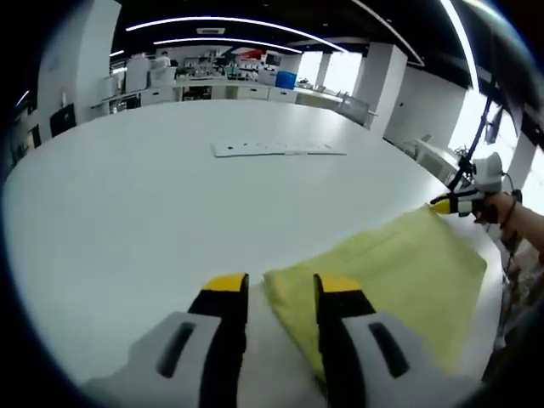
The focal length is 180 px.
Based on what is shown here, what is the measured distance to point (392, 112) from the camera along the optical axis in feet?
12.08

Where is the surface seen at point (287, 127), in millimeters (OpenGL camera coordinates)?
(23, 206, -484)

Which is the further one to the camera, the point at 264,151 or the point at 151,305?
the point at 264,151

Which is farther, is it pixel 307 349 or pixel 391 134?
pixel 391 134

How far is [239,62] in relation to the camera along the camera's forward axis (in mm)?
4478

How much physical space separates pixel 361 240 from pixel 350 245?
0.76 inches

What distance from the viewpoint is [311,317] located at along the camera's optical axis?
114 mm

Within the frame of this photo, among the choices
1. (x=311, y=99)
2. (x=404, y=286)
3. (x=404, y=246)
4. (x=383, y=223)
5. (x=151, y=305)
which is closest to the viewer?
(x=151, y=305)

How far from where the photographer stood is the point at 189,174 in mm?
231

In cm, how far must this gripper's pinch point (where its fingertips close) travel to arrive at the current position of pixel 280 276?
1.8

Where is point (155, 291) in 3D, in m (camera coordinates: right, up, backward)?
(-0.099, -0.072, -0.104)

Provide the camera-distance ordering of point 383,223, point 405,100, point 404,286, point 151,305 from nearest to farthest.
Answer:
point 151,305
point 404,286
point 383,223
point 405,100

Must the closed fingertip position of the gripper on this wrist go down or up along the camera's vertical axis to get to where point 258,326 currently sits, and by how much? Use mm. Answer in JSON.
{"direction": "down", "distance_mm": 41}

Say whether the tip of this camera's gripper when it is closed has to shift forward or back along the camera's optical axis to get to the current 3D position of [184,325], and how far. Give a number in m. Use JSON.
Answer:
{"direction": "back", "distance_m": 0.071}

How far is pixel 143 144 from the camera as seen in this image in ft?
0.93

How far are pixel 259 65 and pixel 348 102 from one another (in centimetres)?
414.3

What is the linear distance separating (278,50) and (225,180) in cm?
681.4

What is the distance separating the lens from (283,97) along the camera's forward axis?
6.864ft

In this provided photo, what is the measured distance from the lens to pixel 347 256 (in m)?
0.17

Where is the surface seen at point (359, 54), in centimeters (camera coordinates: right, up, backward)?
(225.9, 413.0, -346.6)

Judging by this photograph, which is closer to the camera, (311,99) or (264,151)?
(264,151)

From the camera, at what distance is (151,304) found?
9.4 cm

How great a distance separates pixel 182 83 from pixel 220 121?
1936 mm

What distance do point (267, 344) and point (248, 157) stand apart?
272 mm

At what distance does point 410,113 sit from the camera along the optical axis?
3.25 m

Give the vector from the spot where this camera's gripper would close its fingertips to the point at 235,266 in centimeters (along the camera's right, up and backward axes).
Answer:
(-3.5, -0.6, -1.9)

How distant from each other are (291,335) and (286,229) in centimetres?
10.9
